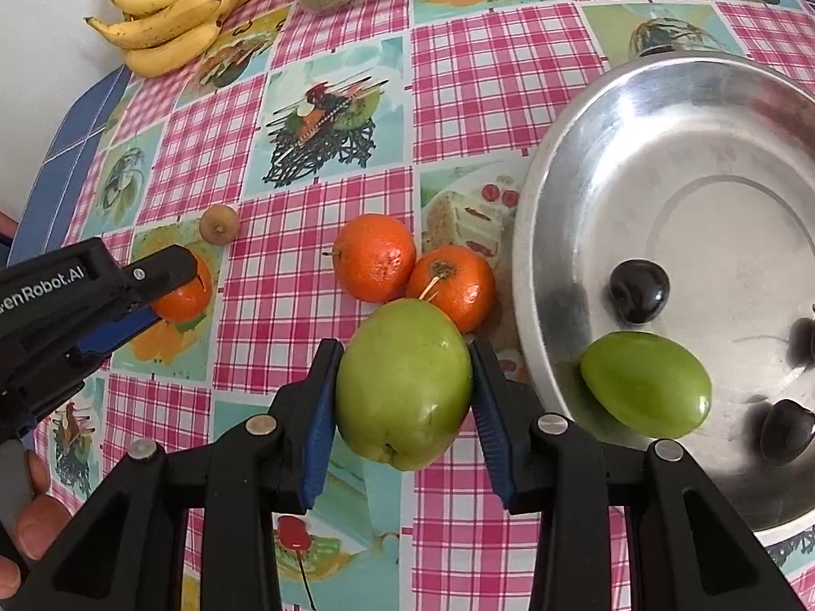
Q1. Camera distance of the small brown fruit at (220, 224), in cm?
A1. 22.6 cm

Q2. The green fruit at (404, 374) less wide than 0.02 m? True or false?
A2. false

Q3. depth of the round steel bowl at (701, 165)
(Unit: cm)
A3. 16.3 cm

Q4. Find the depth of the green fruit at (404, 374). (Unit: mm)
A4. 93 mm

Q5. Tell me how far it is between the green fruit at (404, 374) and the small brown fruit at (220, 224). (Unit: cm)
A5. 17.9 cm

